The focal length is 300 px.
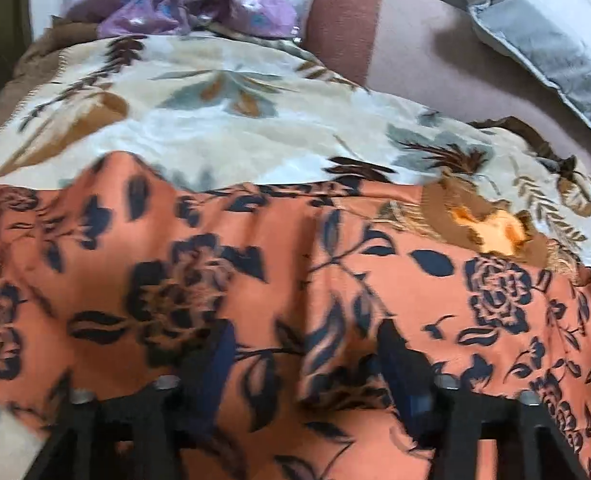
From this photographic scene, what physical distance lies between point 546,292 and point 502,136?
32.1cm

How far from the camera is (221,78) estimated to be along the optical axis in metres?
0.28

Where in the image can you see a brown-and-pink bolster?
(377, 30)

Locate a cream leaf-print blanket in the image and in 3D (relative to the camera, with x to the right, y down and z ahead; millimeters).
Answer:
(209, 112), at (-85, -126, 263)

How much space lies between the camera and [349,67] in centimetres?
37.5

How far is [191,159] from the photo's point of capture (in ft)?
0.71

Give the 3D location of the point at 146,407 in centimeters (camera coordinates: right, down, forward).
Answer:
(-4.1, 4.5, 6.3)

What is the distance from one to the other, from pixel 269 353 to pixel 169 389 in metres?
0.07

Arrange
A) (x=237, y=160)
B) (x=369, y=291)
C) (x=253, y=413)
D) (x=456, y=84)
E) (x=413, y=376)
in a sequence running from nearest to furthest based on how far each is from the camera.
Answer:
(x=413, y=376), (x=253, y=413), (x=369, y=291), (x=237, y=160), (x=456, y=84)

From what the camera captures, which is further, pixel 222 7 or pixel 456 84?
pixel 456 84

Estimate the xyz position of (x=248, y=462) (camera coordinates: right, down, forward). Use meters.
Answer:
(-0.021, 0.094, 0.098)

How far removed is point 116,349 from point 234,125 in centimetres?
21.0

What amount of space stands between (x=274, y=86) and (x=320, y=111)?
6.5 cm

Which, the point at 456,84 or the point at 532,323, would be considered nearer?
the point at 532,323

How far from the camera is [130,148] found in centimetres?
20.5

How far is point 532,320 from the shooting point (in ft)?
0.51

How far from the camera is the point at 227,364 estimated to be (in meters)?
0.10

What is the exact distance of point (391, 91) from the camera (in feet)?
1.25

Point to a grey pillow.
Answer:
[545, 40]

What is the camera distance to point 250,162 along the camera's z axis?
0.734 feet
